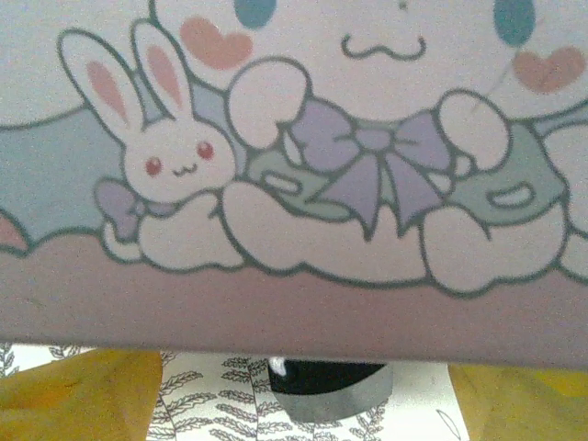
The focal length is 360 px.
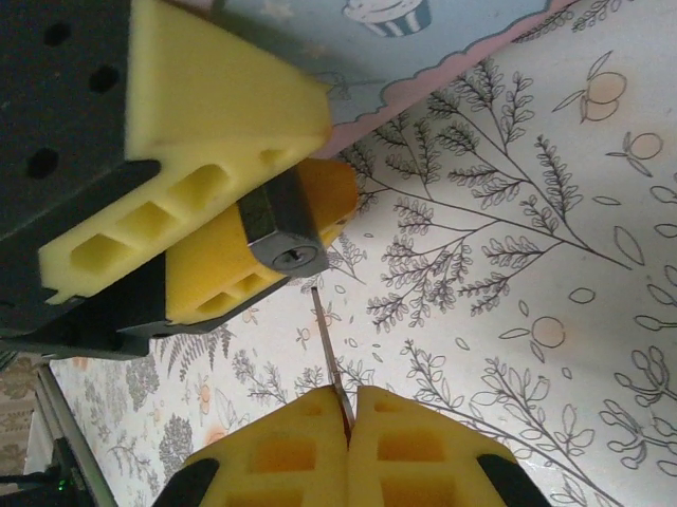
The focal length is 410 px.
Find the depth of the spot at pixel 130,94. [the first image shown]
0.043 m

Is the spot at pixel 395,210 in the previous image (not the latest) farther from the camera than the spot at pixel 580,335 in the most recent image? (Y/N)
N

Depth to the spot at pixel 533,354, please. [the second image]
0.120 m

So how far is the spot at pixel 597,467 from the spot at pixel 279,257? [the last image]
0.098 m

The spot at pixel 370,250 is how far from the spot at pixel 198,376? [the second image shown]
0.164 m

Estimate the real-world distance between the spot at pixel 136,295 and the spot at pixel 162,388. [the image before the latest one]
0.086 m

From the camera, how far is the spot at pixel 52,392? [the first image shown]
0.063 m

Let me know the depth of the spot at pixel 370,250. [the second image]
0.169 m

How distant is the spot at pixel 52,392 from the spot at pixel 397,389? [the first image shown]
0.095 m

